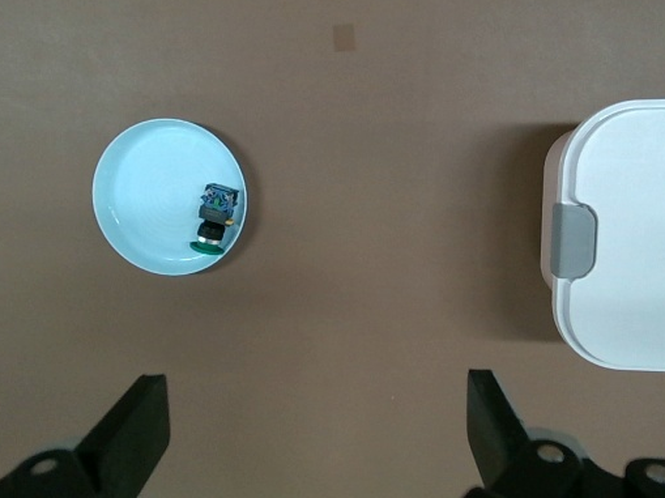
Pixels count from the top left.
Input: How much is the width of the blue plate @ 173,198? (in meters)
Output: roughly 0.185m
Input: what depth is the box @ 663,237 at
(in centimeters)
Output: 42.5cm or so.
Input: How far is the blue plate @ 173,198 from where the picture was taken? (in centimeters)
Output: Its depth is about 60.7cm.
